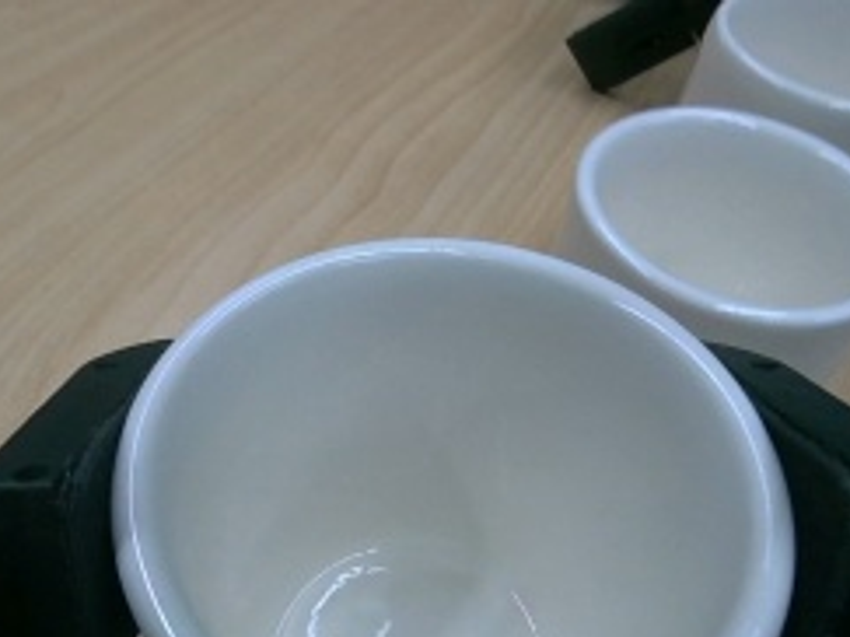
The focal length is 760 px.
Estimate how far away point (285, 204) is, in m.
0.246
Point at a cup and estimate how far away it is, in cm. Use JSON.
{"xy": [456, 537], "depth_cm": 12.3}
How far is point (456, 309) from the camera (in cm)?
10.2
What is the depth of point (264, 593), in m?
0.112
